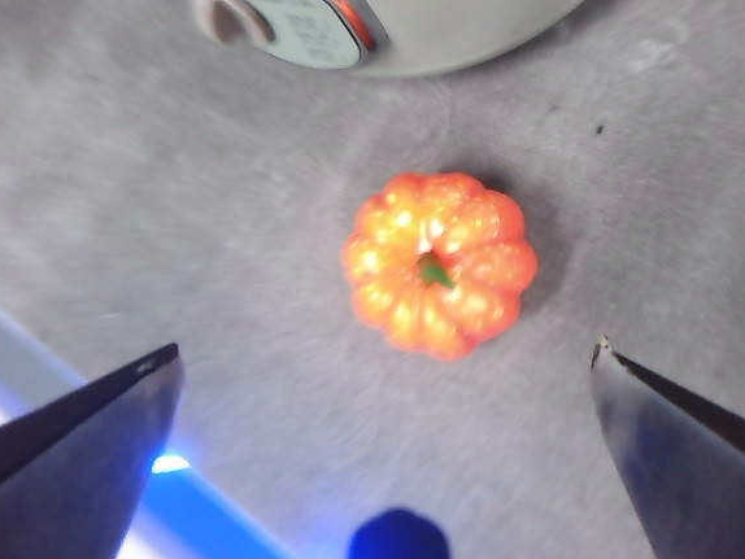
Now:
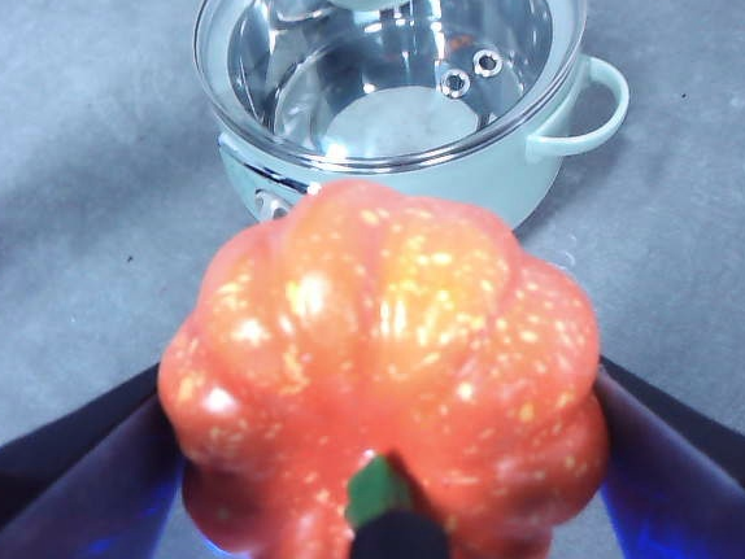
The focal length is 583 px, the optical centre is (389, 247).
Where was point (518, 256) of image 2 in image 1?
moved
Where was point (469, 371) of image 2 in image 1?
moved
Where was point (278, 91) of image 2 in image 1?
out of view
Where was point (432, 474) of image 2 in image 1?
moved
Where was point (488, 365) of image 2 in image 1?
moved
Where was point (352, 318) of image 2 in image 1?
moved
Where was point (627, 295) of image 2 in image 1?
out of view
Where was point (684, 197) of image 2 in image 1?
out of view
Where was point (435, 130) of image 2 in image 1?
out of view
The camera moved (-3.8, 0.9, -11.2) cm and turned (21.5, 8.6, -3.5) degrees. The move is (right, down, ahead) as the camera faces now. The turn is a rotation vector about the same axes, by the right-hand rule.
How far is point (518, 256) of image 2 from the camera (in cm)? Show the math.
Same point in image 1: it moved, so can't triangulate
Depth ≈ 9.5 cm
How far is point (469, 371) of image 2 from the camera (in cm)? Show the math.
Same point in image 1: it moved, so can't triangulate
Depth ≈ 8.0 cm
